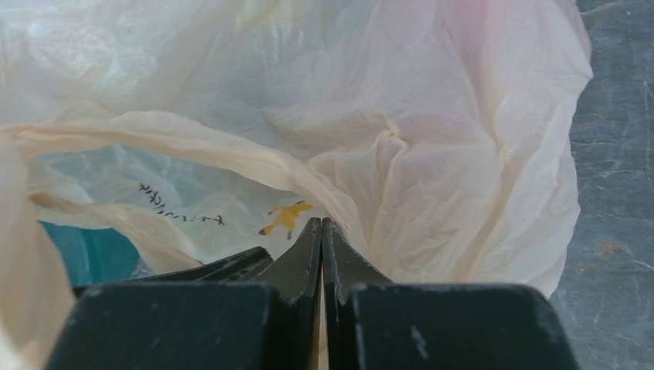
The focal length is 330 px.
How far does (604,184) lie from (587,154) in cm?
2.5

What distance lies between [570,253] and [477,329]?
0.28m

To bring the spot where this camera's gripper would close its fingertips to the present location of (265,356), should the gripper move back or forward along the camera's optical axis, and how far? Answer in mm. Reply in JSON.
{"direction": "back", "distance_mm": 115}

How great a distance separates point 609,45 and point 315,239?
0.885ft

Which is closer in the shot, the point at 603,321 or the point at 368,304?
the point at 368,304

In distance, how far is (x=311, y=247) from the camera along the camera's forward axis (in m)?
0.10

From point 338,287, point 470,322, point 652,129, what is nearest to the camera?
point 470,322

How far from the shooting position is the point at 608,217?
0.799 ft

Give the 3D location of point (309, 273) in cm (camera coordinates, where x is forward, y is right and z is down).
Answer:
(8.5, -0.4, 2.2)

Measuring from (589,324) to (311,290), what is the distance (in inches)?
11.07

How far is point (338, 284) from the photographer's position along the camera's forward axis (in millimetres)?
77

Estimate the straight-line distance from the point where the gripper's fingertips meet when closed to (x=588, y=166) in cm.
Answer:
22.1

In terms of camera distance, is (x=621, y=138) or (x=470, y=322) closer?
(x=470, y=322)

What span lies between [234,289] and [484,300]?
0.082ft

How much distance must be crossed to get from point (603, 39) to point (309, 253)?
10.97 inches

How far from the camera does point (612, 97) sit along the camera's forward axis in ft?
0.79

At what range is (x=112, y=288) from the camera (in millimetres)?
34

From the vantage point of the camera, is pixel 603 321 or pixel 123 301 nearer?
pixel 123 301

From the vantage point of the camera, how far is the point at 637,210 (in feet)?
0.78

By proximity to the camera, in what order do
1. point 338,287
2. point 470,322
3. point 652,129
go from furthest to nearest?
point 652,129
point 338,287
point 470,322

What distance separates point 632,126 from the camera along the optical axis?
9.33 inches

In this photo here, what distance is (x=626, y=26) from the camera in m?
0.23

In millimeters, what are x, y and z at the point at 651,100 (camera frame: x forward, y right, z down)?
(233, 230, -60)

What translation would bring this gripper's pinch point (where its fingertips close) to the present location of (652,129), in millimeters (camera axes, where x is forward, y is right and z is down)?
(85, 232, -58)

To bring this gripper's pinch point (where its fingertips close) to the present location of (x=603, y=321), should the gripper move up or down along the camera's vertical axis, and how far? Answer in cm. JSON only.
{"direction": "down", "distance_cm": 8.4}

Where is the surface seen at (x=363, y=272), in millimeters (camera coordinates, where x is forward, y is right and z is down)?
(85, 10, 22)

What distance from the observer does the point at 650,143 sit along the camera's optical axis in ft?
0.77
